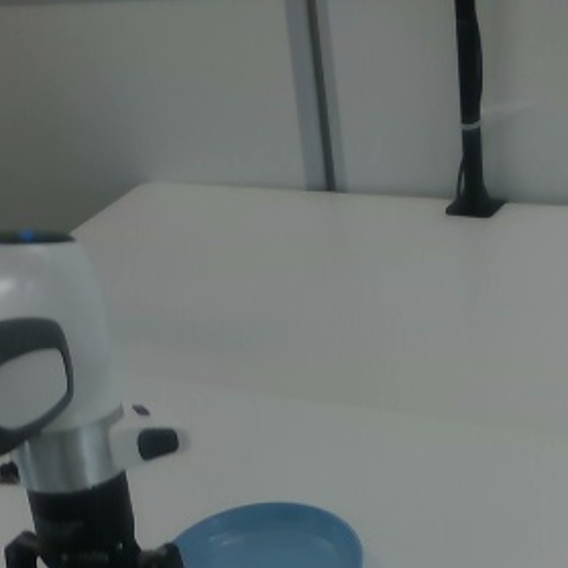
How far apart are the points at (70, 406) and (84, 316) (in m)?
0.063
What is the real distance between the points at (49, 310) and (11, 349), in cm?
5.4
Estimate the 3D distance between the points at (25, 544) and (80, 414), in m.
0.155
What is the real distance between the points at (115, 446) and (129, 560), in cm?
9.6
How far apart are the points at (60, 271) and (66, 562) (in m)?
0.239
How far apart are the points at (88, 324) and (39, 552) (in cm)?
20.8
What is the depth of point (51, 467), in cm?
87.7
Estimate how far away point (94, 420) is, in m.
0.875
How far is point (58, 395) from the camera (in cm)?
82.3
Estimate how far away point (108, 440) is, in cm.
88.6
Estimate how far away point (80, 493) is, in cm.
90.7
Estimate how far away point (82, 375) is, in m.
0.862
